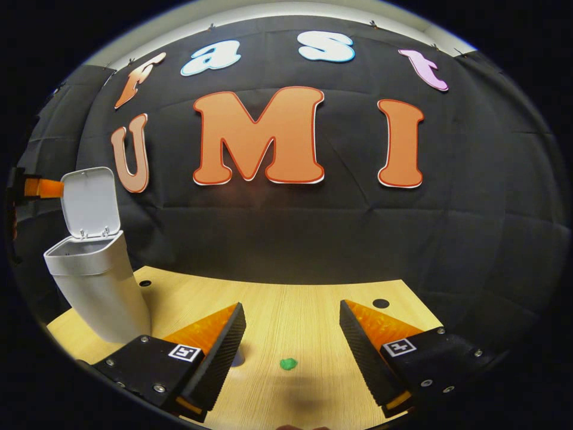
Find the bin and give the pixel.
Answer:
(96, 286)

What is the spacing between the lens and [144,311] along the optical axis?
1.025 feet

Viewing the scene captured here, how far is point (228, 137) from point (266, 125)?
10.4cm

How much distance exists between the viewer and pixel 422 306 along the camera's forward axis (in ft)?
1.283

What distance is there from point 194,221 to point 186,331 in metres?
0.490

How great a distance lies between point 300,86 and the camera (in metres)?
0.388

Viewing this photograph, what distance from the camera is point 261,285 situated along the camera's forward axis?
576 mm

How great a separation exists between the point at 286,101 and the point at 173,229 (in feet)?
1.771

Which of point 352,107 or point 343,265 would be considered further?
point 343,265

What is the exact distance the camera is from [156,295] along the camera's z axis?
1.473 feet

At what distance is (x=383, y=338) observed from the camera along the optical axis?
72 mm

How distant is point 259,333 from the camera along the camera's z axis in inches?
14.09

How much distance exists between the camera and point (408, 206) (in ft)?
1.514

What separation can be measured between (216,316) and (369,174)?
0.468 meters

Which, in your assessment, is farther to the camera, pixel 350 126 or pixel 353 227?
pixel 353 227

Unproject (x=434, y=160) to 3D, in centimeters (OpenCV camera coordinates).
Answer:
(43.5, -18.7, 41.2)

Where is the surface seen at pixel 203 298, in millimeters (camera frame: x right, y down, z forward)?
(-249, 282, 477)

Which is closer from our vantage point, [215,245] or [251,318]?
[251,318]
